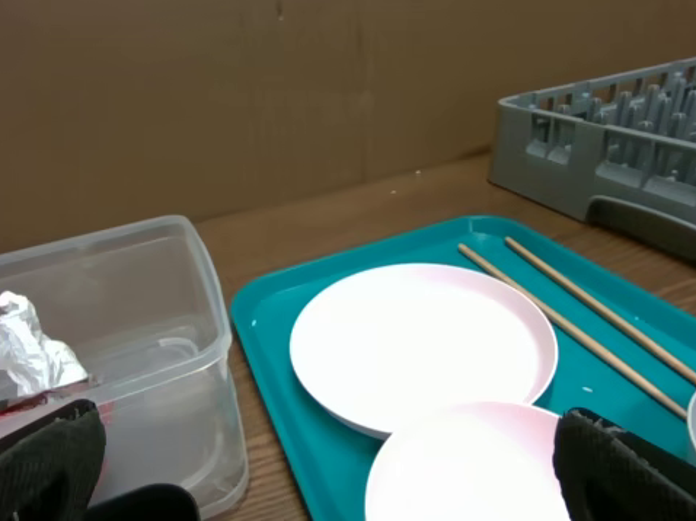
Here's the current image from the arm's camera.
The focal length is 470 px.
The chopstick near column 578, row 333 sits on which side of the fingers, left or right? That's right.
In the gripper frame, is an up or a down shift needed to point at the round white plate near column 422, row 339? It's down.
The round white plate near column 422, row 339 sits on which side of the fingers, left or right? That's right.
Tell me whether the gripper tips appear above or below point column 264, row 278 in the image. In the image, the gripper tips are below point column 264, row 278.
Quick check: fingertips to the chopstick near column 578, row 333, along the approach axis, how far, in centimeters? Approximately 21.5 centimeters.
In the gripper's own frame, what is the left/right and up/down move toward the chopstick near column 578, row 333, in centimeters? You'd move 18.1 centimeters to the right and 12.8 centimeters down.
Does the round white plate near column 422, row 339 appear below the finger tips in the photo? No.
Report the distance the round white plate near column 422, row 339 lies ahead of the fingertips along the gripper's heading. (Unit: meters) About 0.226 meters, forward only.
